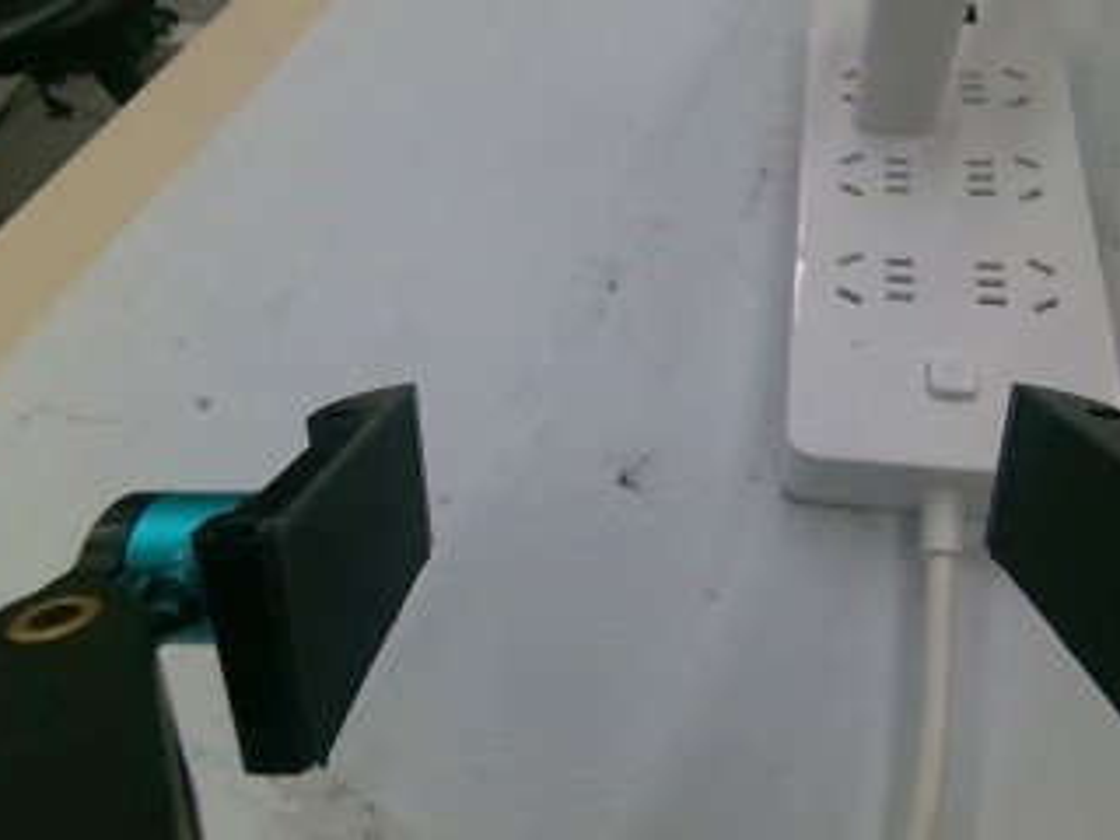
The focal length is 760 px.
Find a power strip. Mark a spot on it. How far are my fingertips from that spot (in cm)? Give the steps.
Where the fingertips would meet: pixel (705, 470), depth ≈ 11.4 cm
Power strip: pixel (953, 306), depth ≈ 21.5 cm
Forward = object depth - fingertip depth = 21.5 - 11.4 = 10.1 cm
Right of the fingertips ≈ 7.9 cm
Down from the fingertips ≈ -4.0 cm
Distance = √(forward² + right² + down²) = √(10.1² + 7.9² + (-4.0)²) = 13.4 cm
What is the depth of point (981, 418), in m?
0.198
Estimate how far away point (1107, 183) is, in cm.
26.8
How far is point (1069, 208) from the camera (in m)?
0.228
